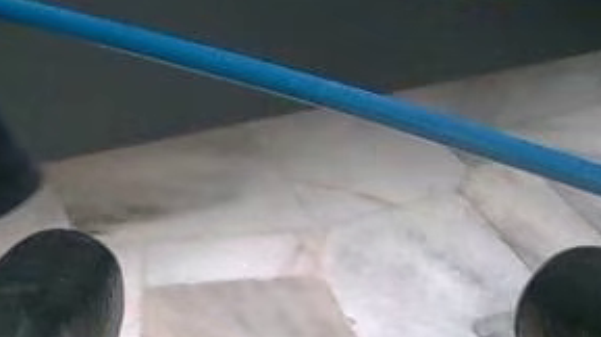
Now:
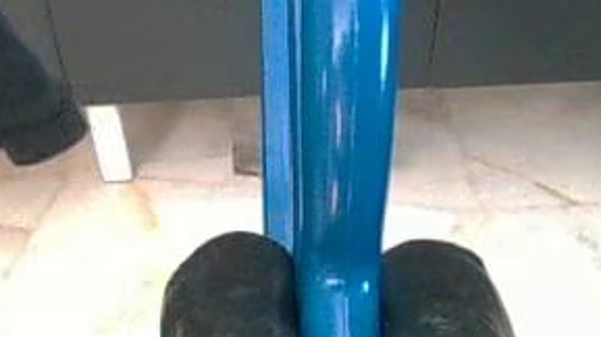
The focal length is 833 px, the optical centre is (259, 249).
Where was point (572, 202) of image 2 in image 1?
[392, 204]
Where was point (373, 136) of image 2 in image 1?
moved
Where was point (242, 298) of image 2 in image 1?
on the gripper
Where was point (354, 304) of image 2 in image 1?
moved
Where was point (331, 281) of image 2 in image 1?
moved
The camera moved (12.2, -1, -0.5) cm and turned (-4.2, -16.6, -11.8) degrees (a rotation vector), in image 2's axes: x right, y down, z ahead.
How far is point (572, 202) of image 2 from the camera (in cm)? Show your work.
Match in image 1: (392, 204)
Lens distortion: small
Corrected for the turn = (392, 204) rotated by (4.2, 16.6, 11.8) degrees = (673, 193)
Parallax in x = 673 - 572 = 101 px
Pixels from centre = 673 - 259 = 414 px
Depth = (focal length * move right - pixels from centre * move ahead) / parallax = (833 * 12.2 - 414 * (-0.5)) / 101 = (10162.6 - (-207)) / 101 = 10369.6 / 101 = 102.7 cm
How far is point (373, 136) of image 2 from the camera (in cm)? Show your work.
Match in image 1: it moved, so can't triangulate
Estimated depth: about 7.6 cm
